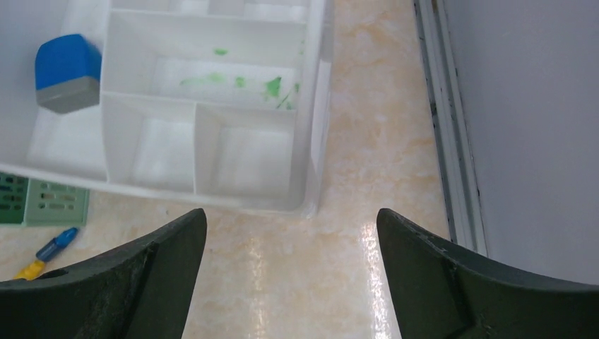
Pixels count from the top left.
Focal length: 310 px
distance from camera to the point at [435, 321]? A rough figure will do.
Looks like 9cm.

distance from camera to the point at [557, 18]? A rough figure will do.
Looks like 27cm.

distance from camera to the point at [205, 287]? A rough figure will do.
Looks like 41cm.

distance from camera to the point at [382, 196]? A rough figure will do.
Looks like 41cm.

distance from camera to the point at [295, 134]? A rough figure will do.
Looks like 17cm.

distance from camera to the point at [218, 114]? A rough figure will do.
Looks like 19cm.

